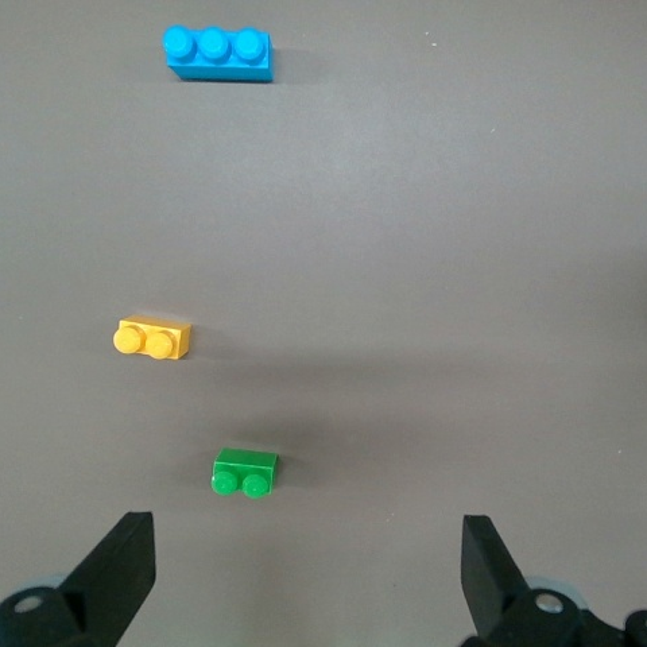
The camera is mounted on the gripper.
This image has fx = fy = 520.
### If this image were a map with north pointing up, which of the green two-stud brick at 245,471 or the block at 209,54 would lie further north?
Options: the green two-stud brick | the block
the block

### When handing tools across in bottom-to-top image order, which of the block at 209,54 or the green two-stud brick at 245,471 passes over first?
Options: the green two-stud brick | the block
the green two-stud brick

